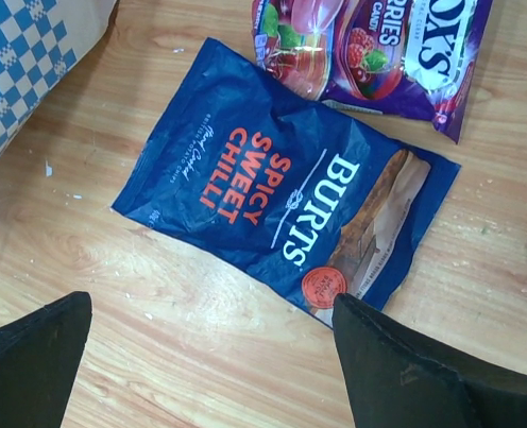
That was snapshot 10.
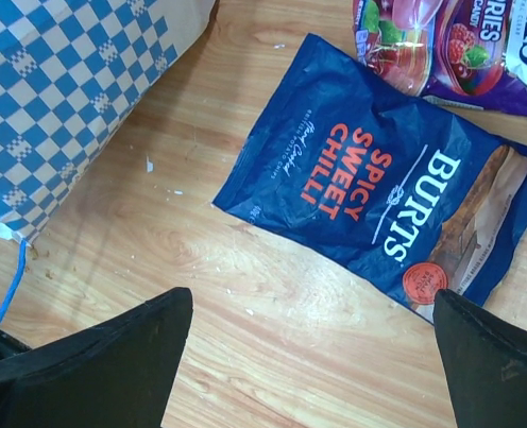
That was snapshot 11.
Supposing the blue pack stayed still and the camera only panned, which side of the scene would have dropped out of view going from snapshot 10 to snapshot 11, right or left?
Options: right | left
right
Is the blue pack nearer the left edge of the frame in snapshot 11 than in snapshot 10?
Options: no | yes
no
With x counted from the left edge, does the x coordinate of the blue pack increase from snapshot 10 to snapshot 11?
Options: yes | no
yes
